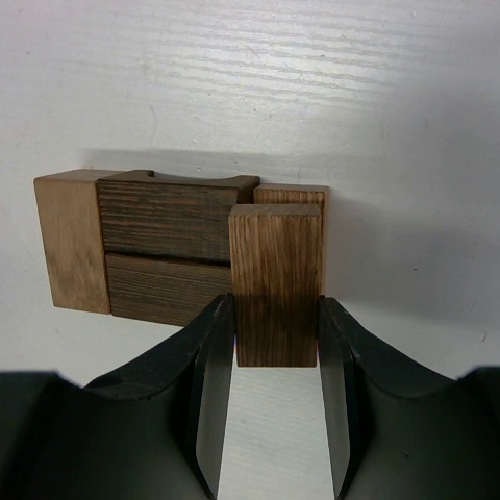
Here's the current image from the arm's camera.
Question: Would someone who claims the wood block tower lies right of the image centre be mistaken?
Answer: Yes

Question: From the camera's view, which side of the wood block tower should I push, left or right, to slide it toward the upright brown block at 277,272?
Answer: Left

